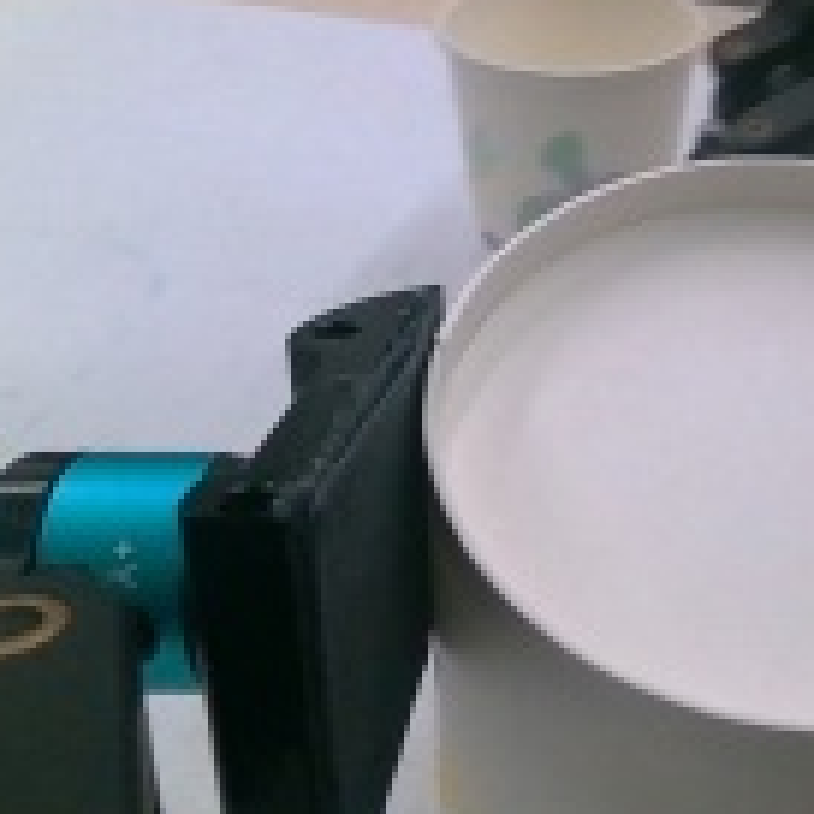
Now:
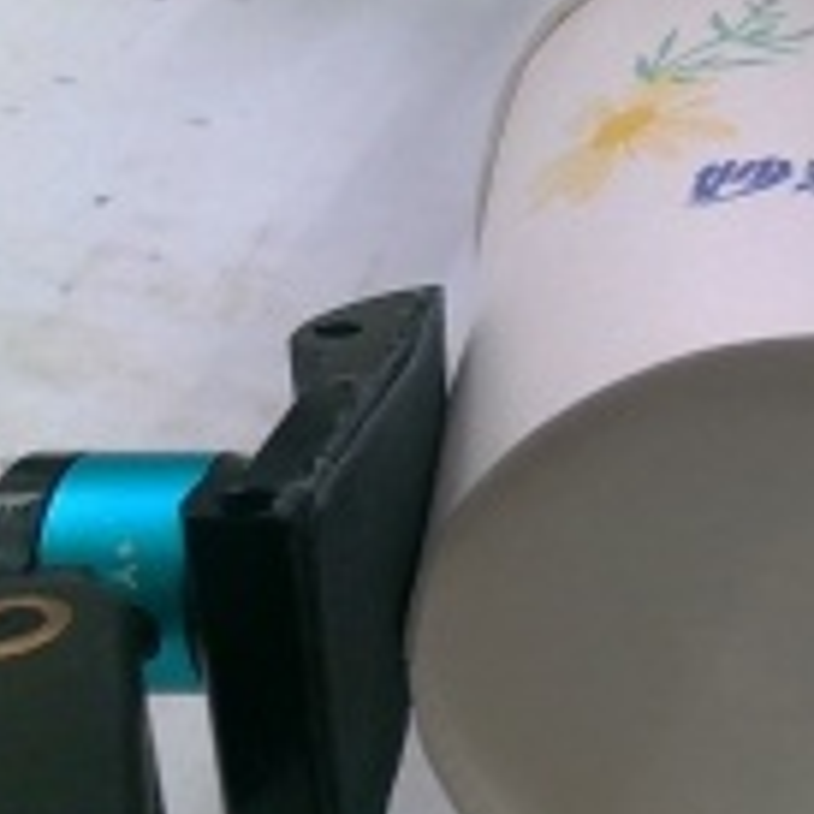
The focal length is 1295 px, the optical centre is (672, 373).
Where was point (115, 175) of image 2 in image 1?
hidden
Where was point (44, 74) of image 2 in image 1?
hidden
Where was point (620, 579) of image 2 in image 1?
moved
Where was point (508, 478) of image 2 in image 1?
moved
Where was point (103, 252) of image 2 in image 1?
hidden
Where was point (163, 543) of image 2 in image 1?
on the gripper
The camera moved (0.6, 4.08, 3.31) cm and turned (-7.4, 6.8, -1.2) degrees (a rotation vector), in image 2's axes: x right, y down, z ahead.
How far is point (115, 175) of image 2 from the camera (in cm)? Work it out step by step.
In image 1: hidden, so can't triangulate
Depth by eye ≈ 26.0 cm
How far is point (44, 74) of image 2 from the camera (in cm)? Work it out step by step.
In image 1: hidden, so can't triangulate
Depth by eye ≈ 28.1 cm
